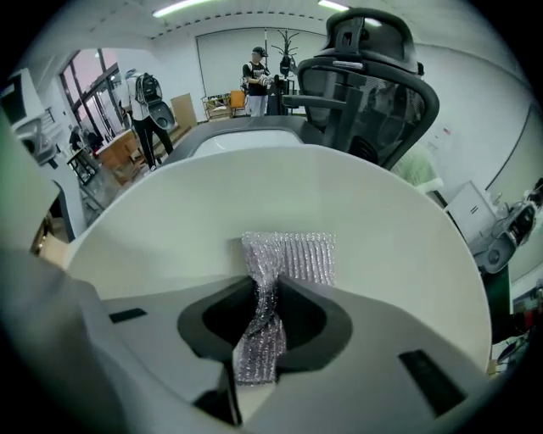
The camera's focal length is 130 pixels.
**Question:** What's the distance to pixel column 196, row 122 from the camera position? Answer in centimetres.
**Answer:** 298.7 centimetres

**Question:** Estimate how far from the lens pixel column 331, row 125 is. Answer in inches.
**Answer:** 8.3 inches

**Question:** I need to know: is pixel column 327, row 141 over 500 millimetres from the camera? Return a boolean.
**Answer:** false

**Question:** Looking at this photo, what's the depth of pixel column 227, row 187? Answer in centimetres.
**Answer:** 8.9 centimetres

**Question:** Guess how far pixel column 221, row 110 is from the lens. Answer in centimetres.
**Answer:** 266.8 centimetres

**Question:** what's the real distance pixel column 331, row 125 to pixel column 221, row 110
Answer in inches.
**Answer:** 148.5 inches

